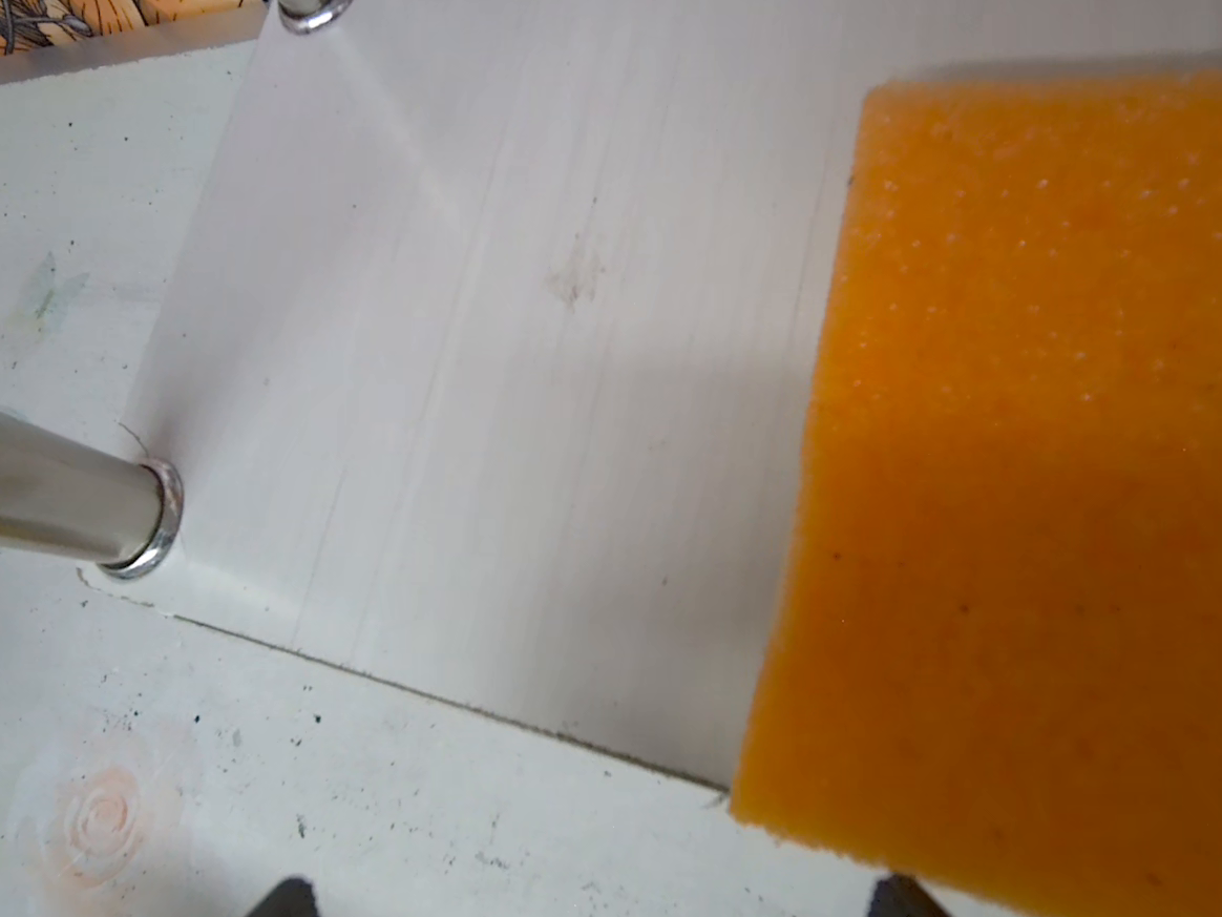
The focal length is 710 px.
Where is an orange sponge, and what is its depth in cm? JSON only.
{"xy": [1057, 697], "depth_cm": 9.2}
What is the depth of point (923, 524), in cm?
10.3
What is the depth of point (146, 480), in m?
0.18
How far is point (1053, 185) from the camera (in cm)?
10.9
